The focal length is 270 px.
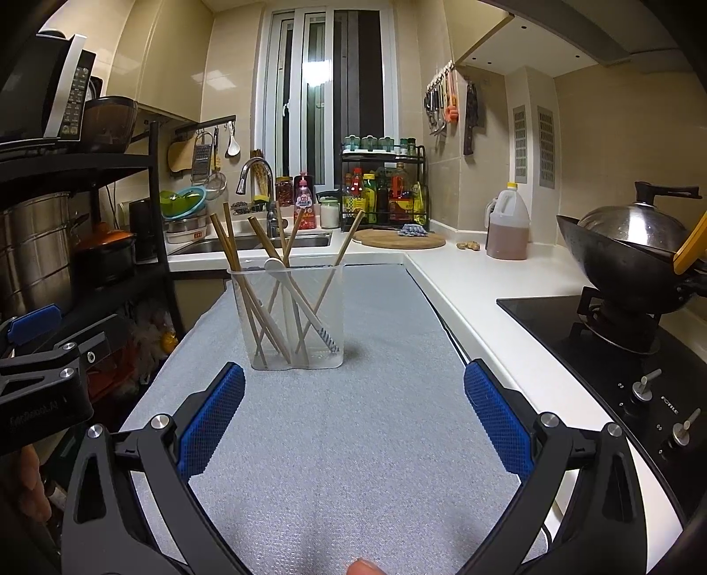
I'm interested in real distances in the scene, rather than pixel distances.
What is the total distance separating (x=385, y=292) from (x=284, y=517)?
0.527m

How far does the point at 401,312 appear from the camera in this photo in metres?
0.548

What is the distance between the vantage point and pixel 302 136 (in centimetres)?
129.2

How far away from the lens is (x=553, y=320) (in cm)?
37.3

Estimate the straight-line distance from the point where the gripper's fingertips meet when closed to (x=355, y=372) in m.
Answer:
0.262

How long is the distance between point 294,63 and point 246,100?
0.367 metres

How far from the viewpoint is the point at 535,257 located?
80.4 cm

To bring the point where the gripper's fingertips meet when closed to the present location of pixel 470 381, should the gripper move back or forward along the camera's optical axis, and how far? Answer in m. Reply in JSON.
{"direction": "back", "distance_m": 0.023}

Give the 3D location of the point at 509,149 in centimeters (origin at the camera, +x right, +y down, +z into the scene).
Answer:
(58.9, -52.8, 79.9)

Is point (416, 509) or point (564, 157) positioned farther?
point (564, 157)

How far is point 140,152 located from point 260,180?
0.680 m

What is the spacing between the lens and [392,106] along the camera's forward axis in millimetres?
1205

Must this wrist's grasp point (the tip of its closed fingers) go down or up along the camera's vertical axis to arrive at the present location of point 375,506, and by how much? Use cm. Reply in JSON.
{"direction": "down", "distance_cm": 15.7}

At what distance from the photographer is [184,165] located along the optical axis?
1167 mm

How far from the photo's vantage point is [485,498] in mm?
175

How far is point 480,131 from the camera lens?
78.0 cm

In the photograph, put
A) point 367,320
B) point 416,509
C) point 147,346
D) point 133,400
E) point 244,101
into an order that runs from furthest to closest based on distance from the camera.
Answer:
point 244,101, point 147,346, point 133,400, point 367,320, point 416,509

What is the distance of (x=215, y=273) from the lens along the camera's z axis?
0.826 metres

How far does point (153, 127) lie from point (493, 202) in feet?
3.892

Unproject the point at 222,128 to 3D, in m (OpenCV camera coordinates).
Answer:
(-0.696, -0.861, 1.136)

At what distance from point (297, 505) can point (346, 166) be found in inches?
51.16

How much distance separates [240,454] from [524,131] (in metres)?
1.132

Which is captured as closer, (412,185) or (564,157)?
(564,157)

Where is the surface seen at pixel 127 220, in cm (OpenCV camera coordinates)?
(-96.3, -29.5, 83.0)

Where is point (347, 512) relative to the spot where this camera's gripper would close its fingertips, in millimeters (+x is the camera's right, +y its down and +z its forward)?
(-7, 160, 50)

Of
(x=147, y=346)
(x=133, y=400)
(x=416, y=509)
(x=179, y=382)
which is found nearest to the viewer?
(x=416, y=509)

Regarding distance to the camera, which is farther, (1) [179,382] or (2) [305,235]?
(2) [305,235]
